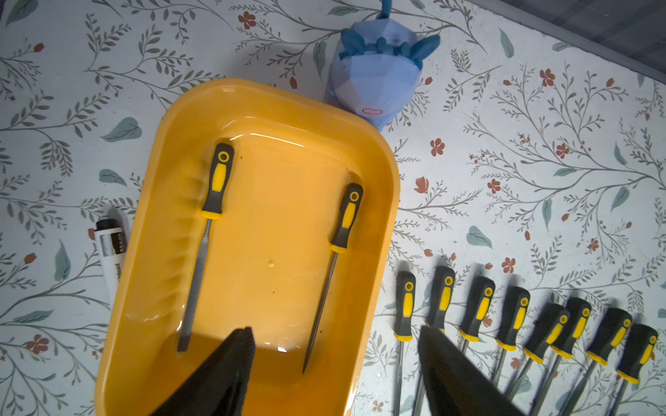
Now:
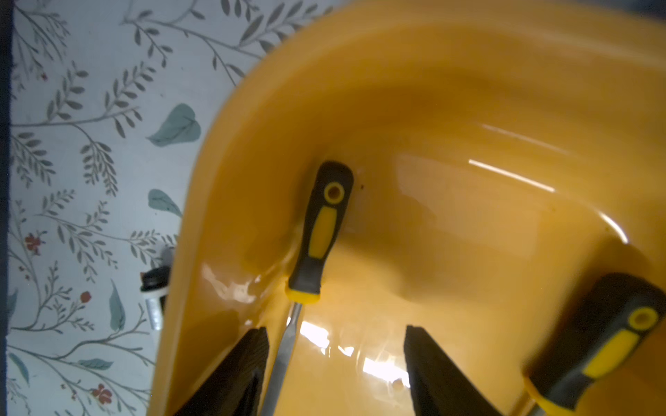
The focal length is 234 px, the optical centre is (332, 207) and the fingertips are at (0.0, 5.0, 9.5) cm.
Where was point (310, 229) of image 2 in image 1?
[212, 176]
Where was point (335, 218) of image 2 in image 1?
[226, 170]
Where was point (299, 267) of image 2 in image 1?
[208, 197]
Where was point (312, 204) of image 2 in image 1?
[212, 164]
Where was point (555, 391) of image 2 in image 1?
[337, 240]
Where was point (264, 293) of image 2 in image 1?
[187, 220]
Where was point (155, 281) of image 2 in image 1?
[107, 224]
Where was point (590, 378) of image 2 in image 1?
[346, 229]
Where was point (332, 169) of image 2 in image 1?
[221, 146]
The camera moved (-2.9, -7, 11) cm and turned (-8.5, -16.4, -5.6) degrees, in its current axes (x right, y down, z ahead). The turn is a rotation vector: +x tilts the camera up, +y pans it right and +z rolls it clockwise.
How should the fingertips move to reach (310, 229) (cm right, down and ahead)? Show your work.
Same point in image 1: (212, 176)
Lens distortion: small
Without the rotation = (212, 176) rotated by (8.5, 16.4, 5.6) degrees = (290, 136)
Shift in y = 136 − 229 = -93 px
Pixels from centre = 136 − 207 = -71 px
Depth = (focal length × move down − pixels from centre × move ahead) / shift = (234 × (-7) − (-71) × 11) / (-93) = (-1638 − (-781)) / (-93) = -857 / (-93) = 9.2 cm
Right of the camera = (x − centre x) × depth / focal length = (310 − 332) × 9.2 / 234 = -0.9 cm
Down from the camera = (y − centre y) × depth / focal length = (229 − 207) × 9.2 / 234 = 0.9 cm
From the fingertips = (right, down, depth) − fingertips = (-0.9, 0.9, 9.2) − (0.0, 5.0, 9.5) = (-0.9, -4.1, -0.3) cm
Would the fingertips close on that exact spot? no
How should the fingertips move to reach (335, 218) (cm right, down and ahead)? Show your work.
Same point in image 1: (226, 170)
Lens distortion: small
Without the rotation = (226, 170) rotated by (8.5, 16.4, 5.6) degrees = (302, 131)
Shift in y = 131 − 218 = -87 px
Pixels from centre = 131 − 207 = -76 px
Depth = (focal length × move down − pixels from centre × move ahead) / shift = (234 × (-7) − (-76) × 11) / (-87) = (-1638 − (-836)) / (-87) = -802 / (-87) = 9.2 cm
Right of the camera = (x − centre x) × depth / focal length = (335 − 332) × 9.2 / 234 = 0.1 cm
Down from the camera = (y − centre y) × depth / focal length = (218 − 207) × 9.2 / 234 = 0.4 cm
From the fingertips = (right, down, depth) − fingertips = (0.1, 0.4, 9.2) − (0.0, 5.0, 9.5) = (0.1, -4.6, -0.3) cm
Would the fingertips close on that exact spot? no
